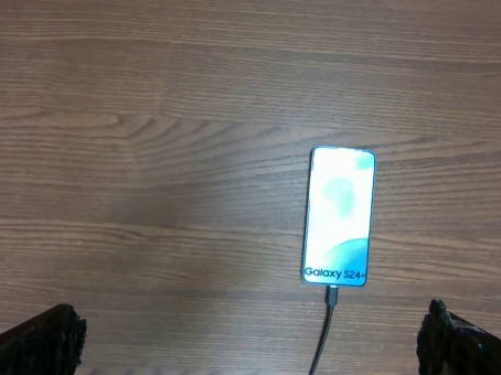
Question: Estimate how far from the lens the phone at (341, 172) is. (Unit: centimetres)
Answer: Approximately 41.3 centimetres

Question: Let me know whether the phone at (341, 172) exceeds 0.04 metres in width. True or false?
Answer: True

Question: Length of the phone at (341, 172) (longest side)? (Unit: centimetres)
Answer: Approximately 15.8 centimetres

